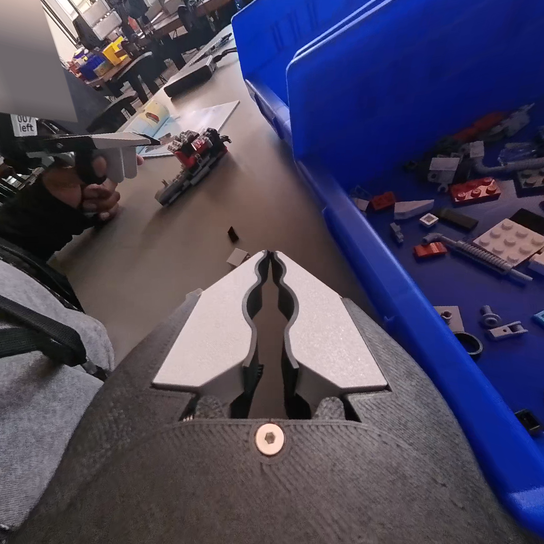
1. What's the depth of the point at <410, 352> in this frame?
9.8 cm
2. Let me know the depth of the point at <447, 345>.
8.9 cm
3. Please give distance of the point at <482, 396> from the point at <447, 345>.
1.8 cm
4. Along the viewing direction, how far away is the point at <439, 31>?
14.2 cm
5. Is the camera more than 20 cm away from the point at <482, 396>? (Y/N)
N
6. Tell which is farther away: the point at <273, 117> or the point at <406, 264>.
The point at <273, 117>
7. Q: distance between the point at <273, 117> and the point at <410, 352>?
23.5 cm
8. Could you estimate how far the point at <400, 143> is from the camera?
18.9 cm
